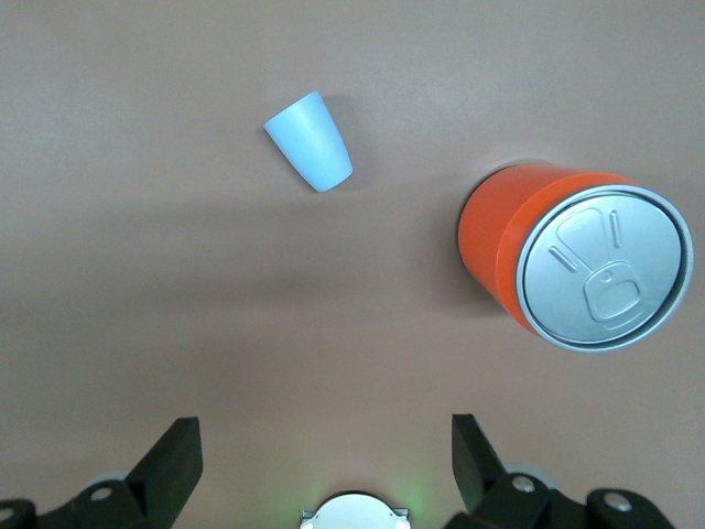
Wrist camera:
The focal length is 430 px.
Q: At which pixel can you see a grey pull-tab lid, and how far away, in centimetres?
A: 578,265, 40 cm
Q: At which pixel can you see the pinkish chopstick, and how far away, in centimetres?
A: No pinkish chopstick visible
